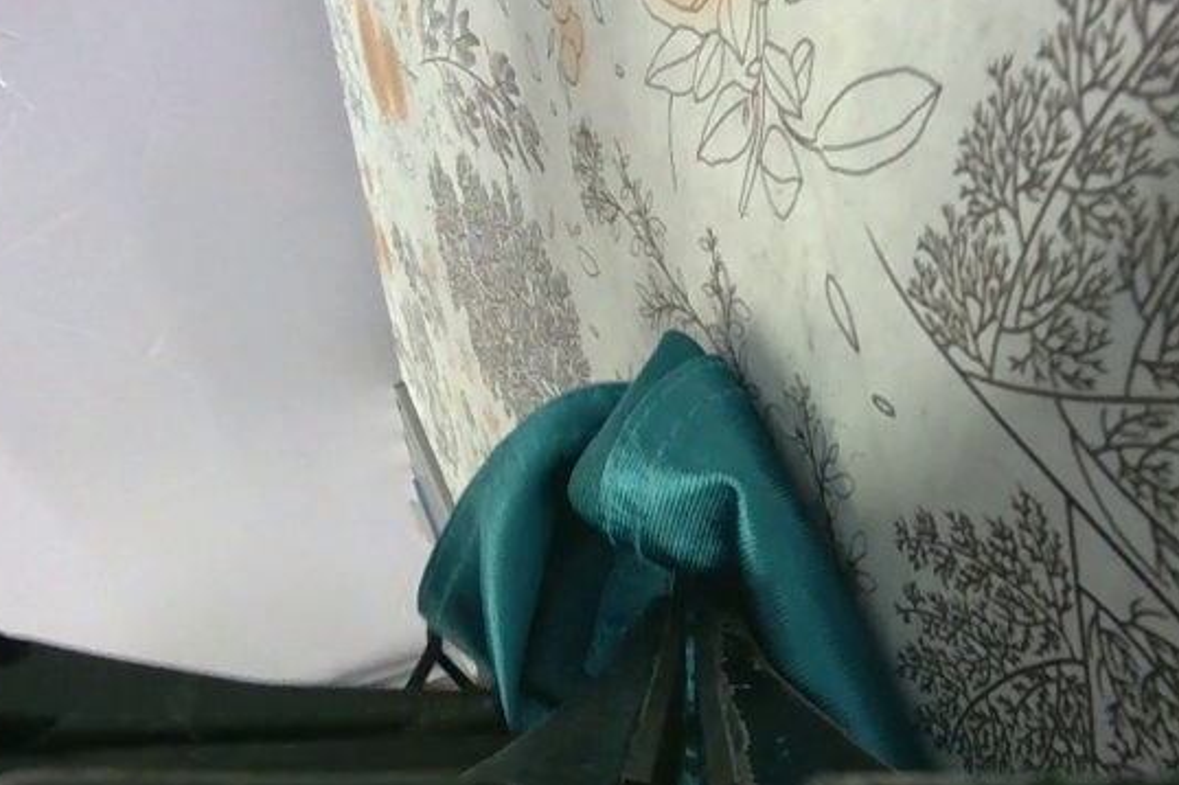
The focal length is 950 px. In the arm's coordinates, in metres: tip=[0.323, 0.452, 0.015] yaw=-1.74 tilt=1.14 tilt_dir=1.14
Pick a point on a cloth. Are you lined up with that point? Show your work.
Cloth: at (630, 496)
Where the gripper would land if lowered vertically: (689, 611)
Gap right in the picture ≈ 0.004 m
Gap up in the picture ≈ 0.028 m
Picture right, in the arm's axes = (cos(yaw), sin(yaw)) = (cos(-1.74), sin(-1.74)) = (-0.168, -0.986)
Picture up, in the arm's axes = (-sin(yaw), cos(yaw)) = (0.986, -0.168)
Move = gap right · picture right + gap up · picture up = 0.004 · (-0.168, -0.986) + 0.028 · (0.986, -0.168) = (0.027, -0.009) m
Target = tip + move = (0.323, 0.452) + (0.027, -0.009) = (0.350, 0.443) m
Length of the move = √(0.027² + (-0.009)²) = 0.028 m
Lined up (within 0.02 m)? 0.028 ≥ 0.02, so no
